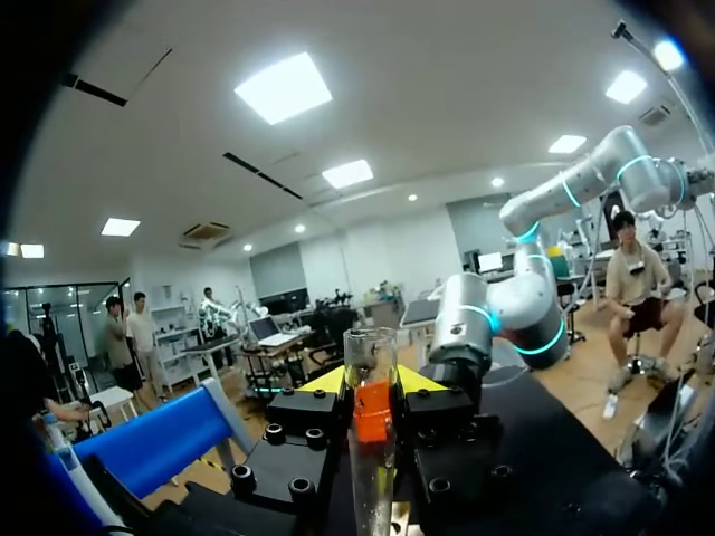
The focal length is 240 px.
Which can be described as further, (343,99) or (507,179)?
(507,179)

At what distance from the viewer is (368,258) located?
5.253 m

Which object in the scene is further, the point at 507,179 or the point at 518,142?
the point at 507,179

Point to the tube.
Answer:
(373, 446)

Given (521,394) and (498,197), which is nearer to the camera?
(521,394)

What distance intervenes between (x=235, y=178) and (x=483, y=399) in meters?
2.949

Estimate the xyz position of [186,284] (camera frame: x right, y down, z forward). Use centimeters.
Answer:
(-375.4, 9.2, 380.2)

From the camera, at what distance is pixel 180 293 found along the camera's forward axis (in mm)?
3588

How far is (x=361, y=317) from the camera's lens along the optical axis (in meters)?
4.393

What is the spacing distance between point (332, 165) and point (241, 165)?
1140 millimetres

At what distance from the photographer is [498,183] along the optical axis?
4.166m

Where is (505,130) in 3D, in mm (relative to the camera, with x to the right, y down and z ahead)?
(1776, -1957, 2266)

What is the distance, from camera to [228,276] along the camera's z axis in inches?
203.28

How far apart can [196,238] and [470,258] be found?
5.587 metres

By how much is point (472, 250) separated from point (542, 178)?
8.147 feet

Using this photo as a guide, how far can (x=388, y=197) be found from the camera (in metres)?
4.073

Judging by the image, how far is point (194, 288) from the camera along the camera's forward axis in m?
4.019

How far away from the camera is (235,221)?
3493 mm
